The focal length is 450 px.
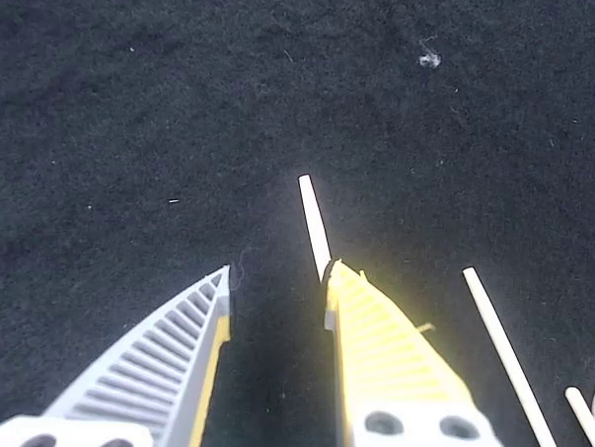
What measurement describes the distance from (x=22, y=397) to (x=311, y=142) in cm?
12.1

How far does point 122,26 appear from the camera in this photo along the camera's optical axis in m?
0.15

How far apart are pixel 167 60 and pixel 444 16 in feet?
0.38

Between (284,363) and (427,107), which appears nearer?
(284,363)

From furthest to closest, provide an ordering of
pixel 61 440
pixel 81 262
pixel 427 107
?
pixel 427 107 > pixel 81 262 > pixel 61 440

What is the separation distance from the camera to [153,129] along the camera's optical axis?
0.481 feet

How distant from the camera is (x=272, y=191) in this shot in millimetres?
157

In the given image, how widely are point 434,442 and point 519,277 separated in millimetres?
130

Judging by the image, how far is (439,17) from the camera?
0.19m

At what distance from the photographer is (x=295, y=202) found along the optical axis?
0.521 ft

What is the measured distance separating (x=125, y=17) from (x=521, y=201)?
166 millimetres

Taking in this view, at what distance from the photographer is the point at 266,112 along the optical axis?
159mm

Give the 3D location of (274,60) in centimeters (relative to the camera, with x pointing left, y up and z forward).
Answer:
(0.8, 5.9, 16.1)

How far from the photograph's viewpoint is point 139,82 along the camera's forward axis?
0.481 ft

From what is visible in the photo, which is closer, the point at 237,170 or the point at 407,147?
the point at 237,170

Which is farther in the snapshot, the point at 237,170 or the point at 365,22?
the point at 365,22

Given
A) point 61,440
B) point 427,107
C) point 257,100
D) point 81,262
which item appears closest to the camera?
point 61,440

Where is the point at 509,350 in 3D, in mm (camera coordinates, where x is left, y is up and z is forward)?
(-82, -49, 179)

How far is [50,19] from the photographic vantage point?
0.14m

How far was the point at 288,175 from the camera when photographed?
0.522ft

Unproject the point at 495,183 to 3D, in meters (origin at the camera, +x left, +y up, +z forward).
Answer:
(-0.081, 0.016, 0.186)

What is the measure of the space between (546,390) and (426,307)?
62 mm

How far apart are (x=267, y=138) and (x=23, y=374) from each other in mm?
106
